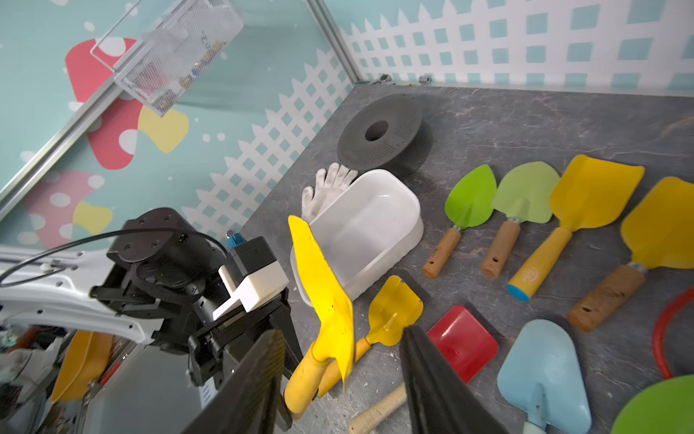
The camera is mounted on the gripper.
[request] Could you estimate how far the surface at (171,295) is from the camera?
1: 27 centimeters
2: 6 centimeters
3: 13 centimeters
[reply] 1
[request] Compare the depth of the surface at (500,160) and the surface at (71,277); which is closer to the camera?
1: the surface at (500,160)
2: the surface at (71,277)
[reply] 2
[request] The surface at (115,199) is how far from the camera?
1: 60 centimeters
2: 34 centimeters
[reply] 1
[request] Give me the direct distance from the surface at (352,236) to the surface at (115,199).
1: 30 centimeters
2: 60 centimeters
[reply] 2
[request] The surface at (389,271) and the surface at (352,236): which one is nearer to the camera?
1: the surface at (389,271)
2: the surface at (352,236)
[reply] 1
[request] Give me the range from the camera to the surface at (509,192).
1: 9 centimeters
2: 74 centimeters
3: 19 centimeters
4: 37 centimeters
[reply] 4
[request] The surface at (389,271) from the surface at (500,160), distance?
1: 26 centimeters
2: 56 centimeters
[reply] 1
